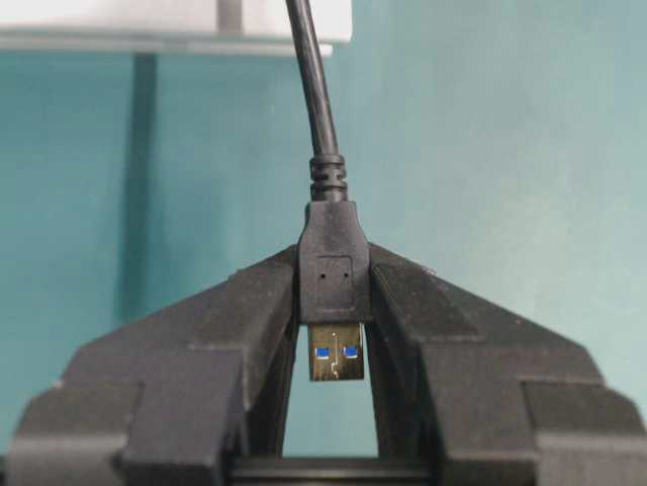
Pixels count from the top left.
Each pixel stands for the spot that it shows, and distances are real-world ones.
How far from point [419, 62] is point [221, 270]? Use a full sentence.
The distance separating point [221, 270] and point [419, 62] is roughly 0.096 metres.

How far from point [391, 149] is point [240, 245]? Use a full sentence.
The distance separating point [240, 245] and point [391, 149] is roughly 0.060 metres.

How far from point [166, 203] is point [432, 52]? Use a full sentence.
The distance separating point [432, 52] and point [166, 203] is roughly 0.102 metres.

Would point [221, 270] be more than 0.1 metres from the camera in this shot?
Yep

Where along the depth axis is point [240, 245], counting from the camera? Use a full sentence.
Seen from the camera, point [240, 245] lies at a depth of 0.203 metres.

Depth reading at point [391, 149]? Use a full sentence.
Measured from the camera, point [391, 149] is 0.215 metres away.

Along the viewing direction, how far away is point [432, 52]? Use a full sentence.
Measured from the camera, point [432, 52] is 0.218 metres away.

